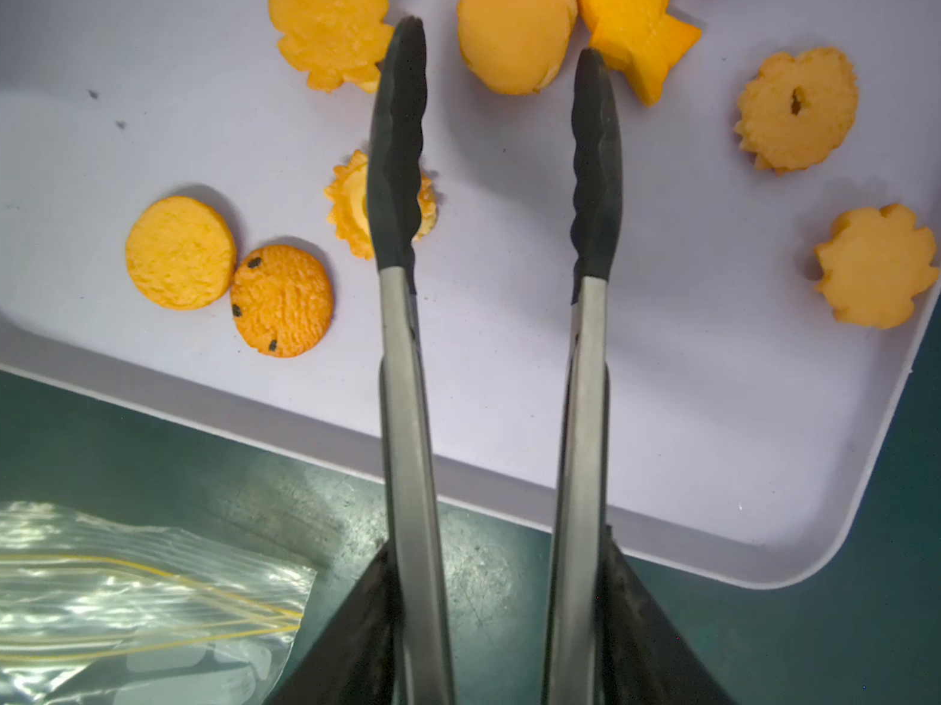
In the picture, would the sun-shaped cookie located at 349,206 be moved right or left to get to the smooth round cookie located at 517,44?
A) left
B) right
B) right
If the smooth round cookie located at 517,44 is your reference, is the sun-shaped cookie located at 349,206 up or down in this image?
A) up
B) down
B) down
